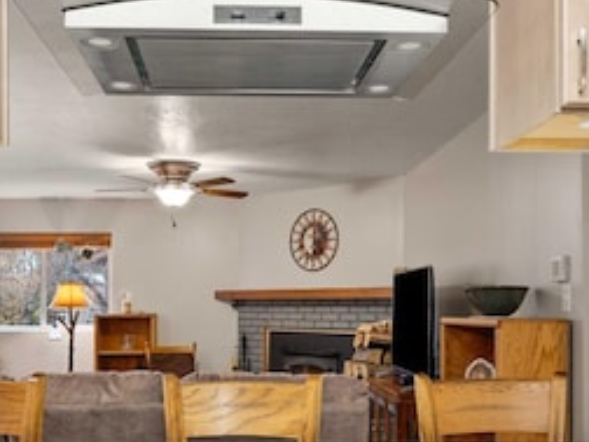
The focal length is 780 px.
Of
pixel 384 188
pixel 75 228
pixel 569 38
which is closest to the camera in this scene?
pixel 569 38

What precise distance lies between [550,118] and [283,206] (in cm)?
614

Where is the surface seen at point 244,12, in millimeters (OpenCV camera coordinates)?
(-88, -345, 1365)

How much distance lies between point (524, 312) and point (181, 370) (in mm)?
4101

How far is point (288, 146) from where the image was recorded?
5461mm

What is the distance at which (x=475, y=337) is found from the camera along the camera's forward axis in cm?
455

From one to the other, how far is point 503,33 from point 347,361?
529 centimetres

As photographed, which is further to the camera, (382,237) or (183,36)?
(382,237)

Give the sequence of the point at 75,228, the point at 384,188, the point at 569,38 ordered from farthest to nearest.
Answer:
the point at 75,228 > the point at 384,188 > the point at 569,38

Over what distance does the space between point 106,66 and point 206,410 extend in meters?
0.78

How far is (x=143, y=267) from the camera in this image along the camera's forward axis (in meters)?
7.89

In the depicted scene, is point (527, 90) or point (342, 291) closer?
point (527, 90)

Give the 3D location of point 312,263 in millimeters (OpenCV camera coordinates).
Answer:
(153, 407, 7204)

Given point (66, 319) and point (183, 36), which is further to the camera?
point (66, 319)

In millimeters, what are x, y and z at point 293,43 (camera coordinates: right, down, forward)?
(-5, -315, 1459)

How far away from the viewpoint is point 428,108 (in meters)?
4.53

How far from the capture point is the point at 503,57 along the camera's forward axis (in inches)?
61.1

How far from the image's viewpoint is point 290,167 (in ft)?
20.4

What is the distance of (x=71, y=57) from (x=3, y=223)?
517 cm

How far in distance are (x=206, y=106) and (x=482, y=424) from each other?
9.64 feet

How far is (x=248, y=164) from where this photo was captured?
20.1 feet

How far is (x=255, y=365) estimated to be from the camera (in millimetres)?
7601

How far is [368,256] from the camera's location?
22.2 feet
